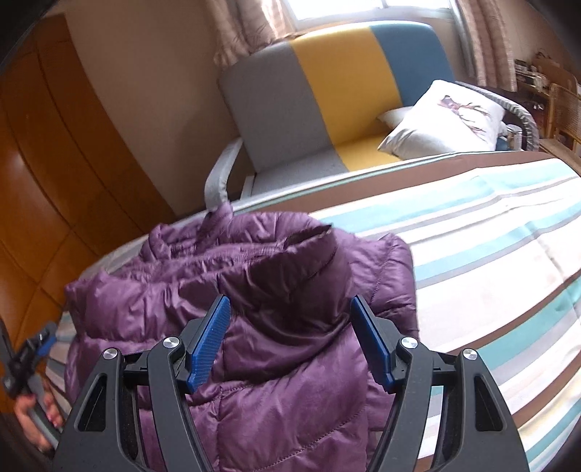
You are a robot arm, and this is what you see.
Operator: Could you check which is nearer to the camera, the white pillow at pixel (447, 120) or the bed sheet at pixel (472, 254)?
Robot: the bed sheet
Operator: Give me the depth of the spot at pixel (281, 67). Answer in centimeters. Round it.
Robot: 75 cm
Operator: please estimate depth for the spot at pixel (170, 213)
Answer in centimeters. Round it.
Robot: 166 cm
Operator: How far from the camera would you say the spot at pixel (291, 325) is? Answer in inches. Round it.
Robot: 7 in
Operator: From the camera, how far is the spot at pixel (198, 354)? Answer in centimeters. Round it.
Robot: 7 cm
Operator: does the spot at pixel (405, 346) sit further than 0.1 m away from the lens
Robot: no
